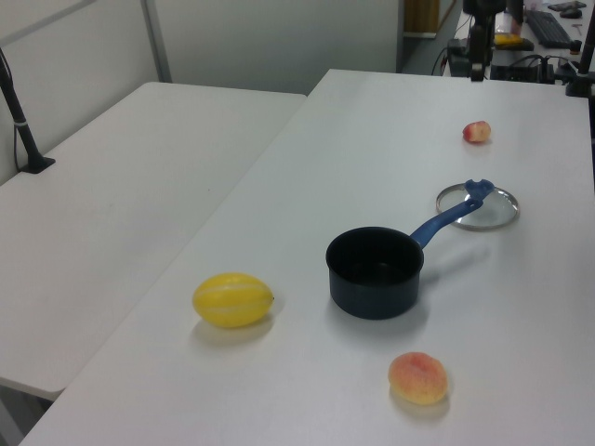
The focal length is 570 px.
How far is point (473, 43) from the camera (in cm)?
98.5
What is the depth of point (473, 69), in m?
1.023
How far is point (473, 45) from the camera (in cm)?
98.6
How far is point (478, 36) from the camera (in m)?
0.977
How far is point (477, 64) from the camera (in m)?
1.015
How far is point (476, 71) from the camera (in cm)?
102.2
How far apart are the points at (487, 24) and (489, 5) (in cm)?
3.5
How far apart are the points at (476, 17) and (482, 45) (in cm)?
5.4
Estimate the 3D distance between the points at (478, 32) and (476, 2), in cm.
5.4
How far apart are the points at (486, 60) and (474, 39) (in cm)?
13.2
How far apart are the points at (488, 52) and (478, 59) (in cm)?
11.9
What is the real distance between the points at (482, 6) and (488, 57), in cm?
13.8
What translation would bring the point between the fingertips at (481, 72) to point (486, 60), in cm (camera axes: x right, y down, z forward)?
1.9, -3.1, 2.7
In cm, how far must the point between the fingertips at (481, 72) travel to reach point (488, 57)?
4.7
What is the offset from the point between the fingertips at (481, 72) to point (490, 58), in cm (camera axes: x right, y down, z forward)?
2.5, -3.4, 2.1
